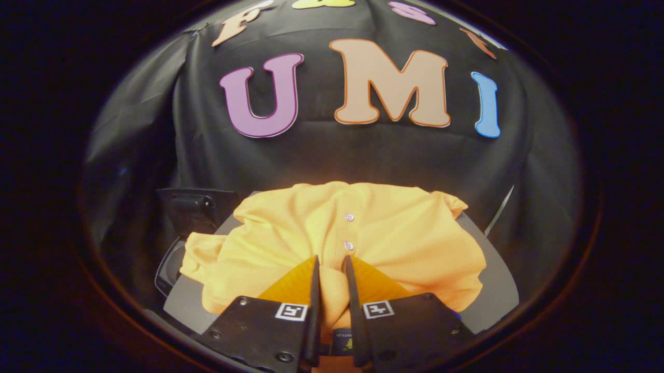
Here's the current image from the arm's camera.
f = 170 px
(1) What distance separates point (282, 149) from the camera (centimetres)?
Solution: 46.9cm
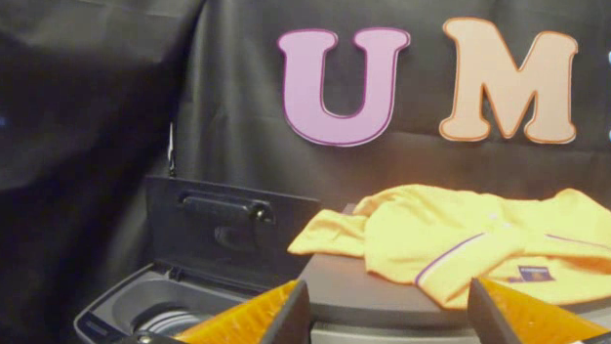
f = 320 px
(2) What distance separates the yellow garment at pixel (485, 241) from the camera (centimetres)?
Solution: 20.2cm
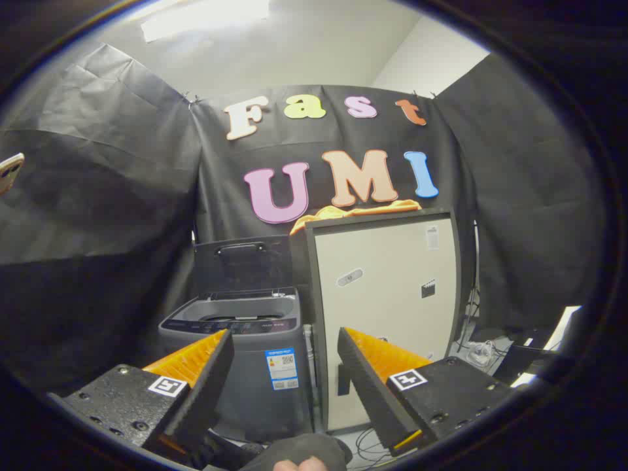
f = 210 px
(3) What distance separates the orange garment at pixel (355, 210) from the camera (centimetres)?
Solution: 44.0cm
